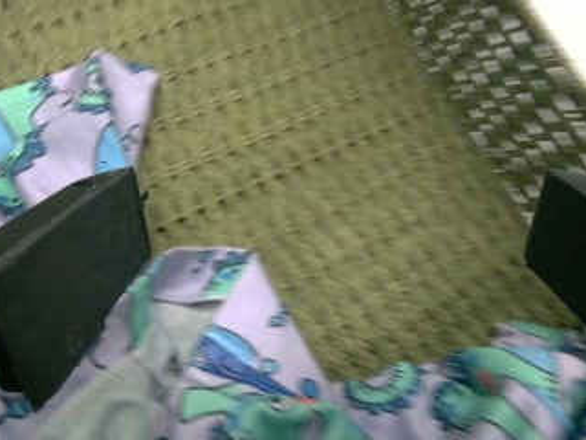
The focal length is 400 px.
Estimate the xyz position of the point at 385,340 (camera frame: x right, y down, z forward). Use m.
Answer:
(0.043, 0.055, 0.182)

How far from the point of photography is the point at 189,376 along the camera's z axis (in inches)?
5.91

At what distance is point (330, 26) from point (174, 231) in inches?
5.58

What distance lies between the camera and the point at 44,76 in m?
0.189

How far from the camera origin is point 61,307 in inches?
2.61

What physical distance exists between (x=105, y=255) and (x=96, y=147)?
0.353ft

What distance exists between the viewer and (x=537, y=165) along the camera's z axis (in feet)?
0.633

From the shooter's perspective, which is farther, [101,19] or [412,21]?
[412,21]

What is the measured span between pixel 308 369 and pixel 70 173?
0.427 feet

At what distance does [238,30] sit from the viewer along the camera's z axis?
0.696ft

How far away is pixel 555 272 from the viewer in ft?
0.260

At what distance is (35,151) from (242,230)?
9.4 centimetres

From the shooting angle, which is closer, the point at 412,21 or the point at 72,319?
the point at 72,319

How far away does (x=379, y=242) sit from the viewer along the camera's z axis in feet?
0.633

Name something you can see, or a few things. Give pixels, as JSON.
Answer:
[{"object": "cloth", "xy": [240, 385]}]

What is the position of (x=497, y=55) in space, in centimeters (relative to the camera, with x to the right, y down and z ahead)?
(9.9, -7.9, 18.7)

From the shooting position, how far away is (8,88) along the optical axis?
18.5 cm
